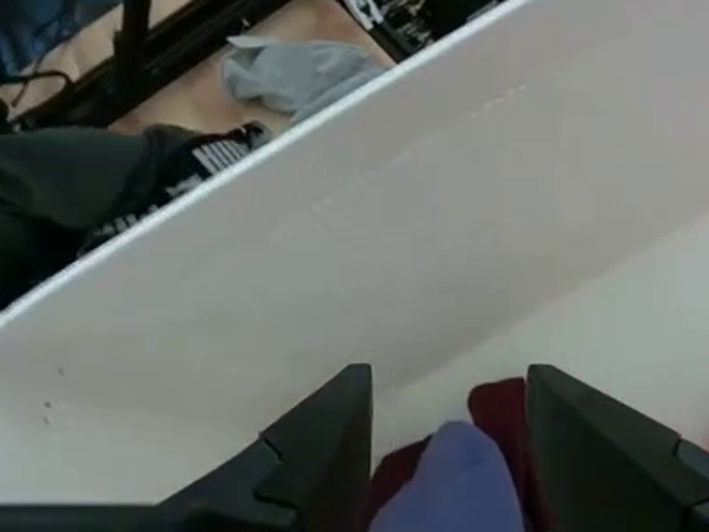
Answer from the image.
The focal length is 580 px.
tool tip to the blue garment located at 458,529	6.4 in.
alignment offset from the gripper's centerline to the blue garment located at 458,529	0.6 in to the right, 4.9 in down.
